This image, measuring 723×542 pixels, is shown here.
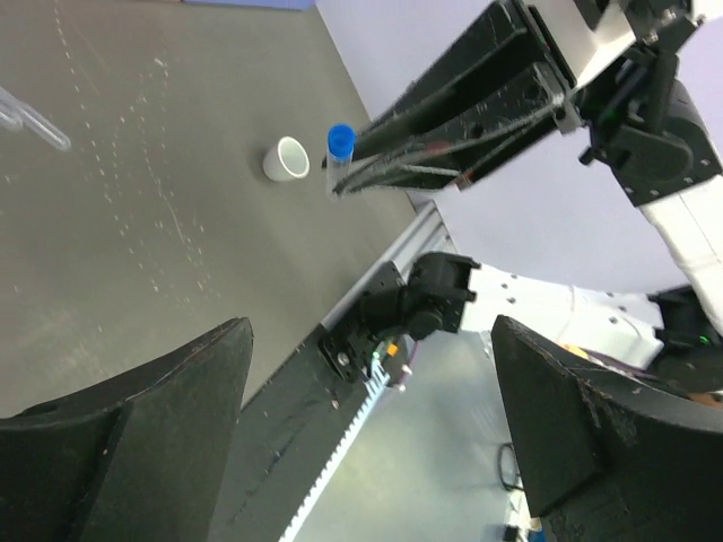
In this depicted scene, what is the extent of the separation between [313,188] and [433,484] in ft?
1.435

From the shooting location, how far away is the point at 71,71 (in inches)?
13.81

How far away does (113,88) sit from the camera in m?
0.375

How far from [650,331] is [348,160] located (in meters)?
0.378

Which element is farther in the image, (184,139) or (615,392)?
(184,139)

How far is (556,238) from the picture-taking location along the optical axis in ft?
2.450

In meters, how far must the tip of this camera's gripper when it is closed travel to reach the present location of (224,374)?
0.050

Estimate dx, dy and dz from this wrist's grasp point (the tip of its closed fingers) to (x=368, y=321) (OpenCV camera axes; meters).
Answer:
(0.001, 0.042, 0.398)

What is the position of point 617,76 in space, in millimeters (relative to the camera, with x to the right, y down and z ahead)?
(167, -130, 291)

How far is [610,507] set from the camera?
0.245 feet

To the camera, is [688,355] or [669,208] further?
[688,355]

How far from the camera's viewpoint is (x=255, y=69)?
1.711ft

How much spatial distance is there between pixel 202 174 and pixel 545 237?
56.9 cm

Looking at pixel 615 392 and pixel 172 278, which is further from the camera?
pixel 172 278

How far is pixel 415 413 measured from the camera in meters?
0.618

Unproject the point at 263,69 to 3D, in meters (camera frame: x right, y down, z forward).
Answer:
(-0.126, -0.246, 0.532)

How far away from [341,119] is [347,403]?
397mm

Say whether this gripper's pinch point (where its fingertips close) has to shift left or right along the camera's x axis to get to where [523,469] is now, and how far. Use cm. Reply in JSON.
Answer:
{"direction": "right", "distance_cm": 4.1}

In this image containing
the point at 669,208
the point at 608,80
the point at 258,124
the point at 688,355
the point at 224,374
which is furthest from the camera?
the point at 258,124

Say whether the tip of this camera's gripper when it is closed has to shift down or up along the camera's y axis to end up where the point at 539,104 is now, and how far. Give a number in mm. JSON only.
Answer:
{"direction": "up", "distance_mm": 101}

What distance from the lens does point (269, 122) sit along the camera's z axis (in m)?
0.519

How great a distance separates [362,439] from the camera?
52.0 cm

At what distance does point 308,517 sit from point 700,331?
1.384 ft

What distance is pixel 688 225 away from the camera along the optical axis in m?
0.333

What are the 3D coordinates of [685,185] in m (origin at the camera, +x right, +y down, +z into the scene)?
(0.223, -0.060, 0.306)

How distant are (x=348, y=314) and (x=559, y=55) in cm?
37.8

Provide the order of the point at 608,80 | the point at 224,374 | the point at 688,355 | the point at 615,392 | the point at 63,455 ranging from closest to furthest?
the point at 63,455 < the point at 615,392 < the point at 224,374 < the point at 608,80 < the point at 688,355
